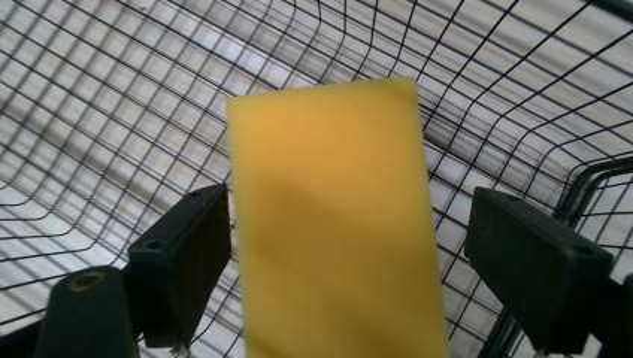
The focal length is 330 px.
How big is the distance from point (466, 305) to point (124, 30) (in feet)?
0.69

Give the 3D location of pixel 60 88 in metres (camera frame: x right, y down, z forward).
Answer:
(-0.130, -0.046, 0.163)

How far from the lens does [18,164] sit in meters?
0.16

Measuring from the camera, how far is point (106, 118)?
0.523ft

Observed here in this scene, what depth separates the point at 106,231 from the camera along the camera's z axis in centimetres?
15.4

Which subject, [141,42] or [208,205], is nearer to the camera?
[208,205]

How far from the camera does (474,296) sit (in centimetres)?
14.0

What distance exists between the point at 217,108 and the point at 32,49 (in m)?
0.10

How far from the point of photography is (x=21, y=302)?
15.3 cm

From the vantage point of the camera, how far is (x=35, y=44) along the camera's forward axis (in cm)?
16.7

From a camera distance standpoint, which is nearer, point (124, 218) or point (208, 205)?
point (208, 205)

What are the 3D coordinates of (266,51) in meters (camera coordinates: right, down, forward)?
(-0.024, -0.063, 0.160)

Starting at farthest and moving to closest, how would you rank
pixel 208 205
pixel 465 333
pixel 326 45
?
pixel 326 45
pixel 465 333
pixel 208 205

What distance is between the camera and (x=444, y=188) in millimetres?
147

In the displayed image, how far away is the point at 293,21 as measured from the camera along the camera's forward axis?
0.16 m

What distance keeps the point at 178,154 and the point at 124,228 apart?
1.73 inches

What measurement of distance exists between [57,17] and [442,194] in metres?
0.21
